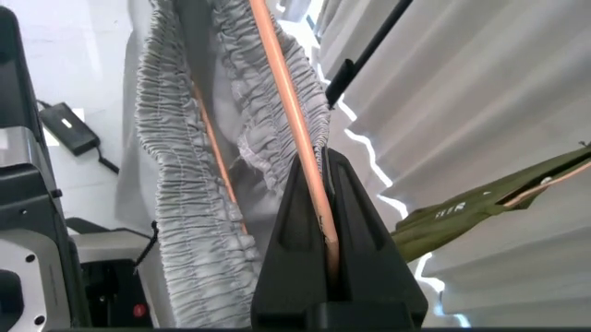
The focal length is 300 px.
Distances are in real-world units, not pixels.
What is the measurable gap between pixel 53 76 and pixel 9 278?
1205 mm

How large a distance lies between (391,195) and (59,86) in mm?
1538

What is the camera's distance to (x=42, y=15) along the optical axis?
126.5cm

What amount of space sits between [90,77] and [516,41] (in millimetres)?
1598

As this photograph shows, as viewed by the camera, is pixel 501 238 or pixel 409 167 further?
pixel 409 167

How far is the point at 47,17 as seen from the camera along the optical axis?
1.266 m

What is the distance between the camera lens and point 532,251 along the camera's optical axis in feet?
3.334

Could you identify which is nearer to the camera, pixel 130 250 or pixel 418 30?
pixel 130 250

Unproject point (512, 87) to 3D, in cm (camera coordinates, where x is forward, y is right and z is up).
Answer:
(98.9, 73.4, 26.2)

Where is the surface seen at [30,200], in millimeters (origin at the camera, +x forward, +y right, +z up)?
(323, -292, -40)

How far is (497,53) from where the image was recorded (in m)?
1.015

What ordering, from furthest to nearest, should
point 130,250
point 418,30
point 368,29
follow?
point 368,29
point 418,30
point 130,250

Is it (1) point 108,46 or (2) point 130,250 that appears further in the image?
(1) point 108,46

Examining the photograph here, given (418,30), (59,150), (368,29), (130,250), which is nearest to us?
(130,250)

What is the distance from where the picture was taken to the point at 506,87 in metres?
1.009

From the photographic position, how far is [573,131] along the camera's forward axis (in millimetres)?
872

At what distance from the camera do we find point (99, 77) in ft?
4.069

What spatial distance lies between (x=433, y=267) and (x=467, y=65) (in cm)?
88.4

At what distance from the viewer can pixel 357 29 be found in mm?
1538

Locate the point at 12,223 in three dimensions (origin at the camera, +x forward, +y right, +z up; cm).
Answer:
(31.0, -30.0, -6.3)

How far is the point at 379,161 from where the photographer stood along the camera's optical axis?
5.231 feet

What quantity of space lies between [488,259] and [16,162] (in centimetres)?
140.1

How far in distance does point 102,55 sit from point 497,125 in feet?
5.322
